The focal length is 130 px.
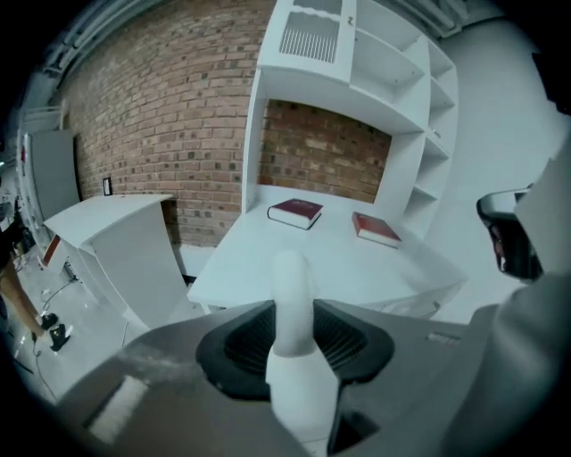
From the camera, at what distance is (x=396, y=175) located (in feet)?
1.809

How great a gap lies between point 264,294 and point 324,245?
0.222 meters

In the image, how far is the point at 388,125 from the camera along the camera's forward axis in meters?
0.462

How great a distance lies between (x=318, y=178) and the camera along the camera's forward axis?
2.371ft

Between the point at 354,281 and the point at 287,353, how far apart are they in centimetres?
21.7

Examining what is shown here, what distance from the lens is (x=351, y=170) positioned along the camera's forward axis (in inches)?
27.90

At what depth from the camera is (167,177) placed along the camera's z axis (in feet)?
2.060

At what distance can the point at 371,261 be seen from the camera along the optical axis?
1.067 ft

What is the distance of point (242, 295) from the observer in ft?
0.634

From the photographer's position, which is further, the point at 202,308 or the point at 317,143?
the point at 202,308

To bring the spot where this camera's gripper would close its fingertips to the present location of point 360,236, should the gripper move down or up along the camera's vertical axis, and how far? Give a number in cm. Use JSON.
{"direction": "up", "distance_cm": 3.7}

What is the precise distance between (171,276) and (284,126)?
1.149 m

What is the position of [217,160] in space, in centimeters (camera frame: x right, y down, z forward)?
(-39.1, -38.9, 63.3)

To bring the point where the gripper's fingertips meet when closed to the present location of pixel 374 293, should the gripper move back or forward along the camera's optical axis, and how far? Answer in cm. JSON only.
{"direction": "forward", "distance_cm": 11.9}

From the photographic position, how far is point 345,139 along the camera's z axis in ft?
2.053

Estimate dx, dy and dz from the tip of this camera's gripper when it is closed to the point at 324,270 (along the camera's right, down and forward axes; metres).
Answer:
(0.067, 0.029, 0.168)

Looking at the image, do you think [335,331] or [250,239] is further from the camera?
[250,239]

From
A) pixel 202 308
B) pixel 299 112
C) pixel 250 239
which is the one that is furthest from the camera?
pixel 202 308

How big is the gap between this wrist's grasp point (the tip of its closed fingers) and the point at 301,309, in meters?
0.015

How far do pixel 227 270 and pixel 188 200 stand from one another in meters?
0.748

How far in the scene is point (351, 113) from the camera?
1.585 ft

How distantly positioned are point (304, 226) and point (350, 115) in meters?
0.611

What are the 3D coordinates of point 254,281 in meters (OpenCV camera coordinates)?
(-0.060, 0.087, 0.223)

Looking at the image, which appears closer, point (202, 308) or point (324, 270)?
point (324, 270)

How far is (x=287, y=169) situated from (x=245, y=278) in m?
0.632

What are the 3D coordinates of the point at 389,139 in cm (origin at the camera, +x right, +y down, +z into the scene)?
(61.5, -56.5, 61.7)

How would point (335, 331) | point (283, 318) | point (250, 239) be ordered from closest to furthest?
1. point (335, 331)
2. point (283, 318)
3. point (250, 239)
